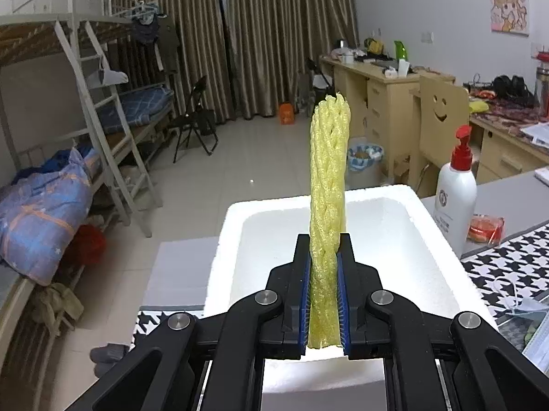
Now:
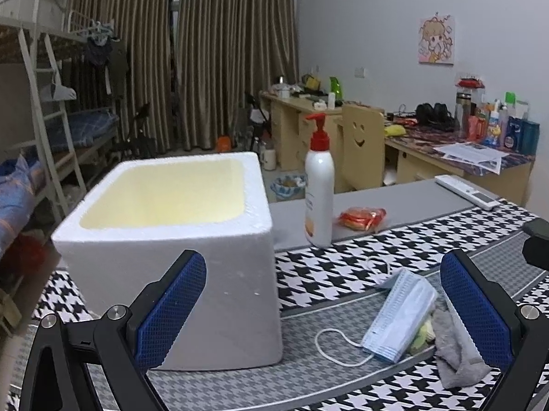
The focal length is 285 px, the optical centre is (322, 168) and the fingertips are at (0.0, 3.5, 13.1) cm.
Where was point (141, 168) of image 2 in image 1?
[263, 214]
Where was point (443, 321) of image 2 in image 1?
out of view
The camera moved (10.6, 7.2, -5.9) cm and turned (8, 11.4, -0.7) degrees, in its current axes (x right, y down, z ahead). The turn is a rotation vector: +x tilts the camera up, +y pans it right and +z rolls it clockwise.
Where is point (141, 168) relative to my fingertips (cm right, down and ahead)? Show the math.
Match in image 1: (263, 214)
Lens distortion: noticeable, but triangulation still works here
Corrected for the turn = (263, 214) rotated by (-8, -11.4, 0.7) degrees = (196, 260)
Disparity in y = 260 − 168 = 92 px
Pixels from centre = 260 − 168 = 92 px
Depth = (focal length × move down − pixels from centre × move ahead) / disparity = (285 × 7.2 − 92 × (-5.9)) / 92 = (2052 − (-542.8)) / 92 = 2594.8 / 92 = 28.2 cm
Right of the camera ≈ -21.0 cm
Down from the camera ≈ 0.0 cm
Offset = (right, down, depth) − fingertips = (-21.0, 0.0, 28.2) − (0.0, 3.5, 13.1) = (-21.0, -3.5, 15.1) cm
Would the fingertips close on that exact spot? no
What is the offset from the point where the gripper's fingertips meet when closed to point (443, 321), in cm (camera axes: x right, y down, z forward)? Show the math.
Match in image 1: out of view, so can't triangulate
Depth ≈ 25.8 cm
Right of the camera ≈ 13.1 cm
Down from the camera ≈ 16.7 cm
Offset = (right, down, depth) − fingertips = (13.1, 16.7, 25.8) − (0.0, 3.5, 13.1) = (13.1, 13.2, 12.7) cm
Would the fingertips close on that exact spot? no
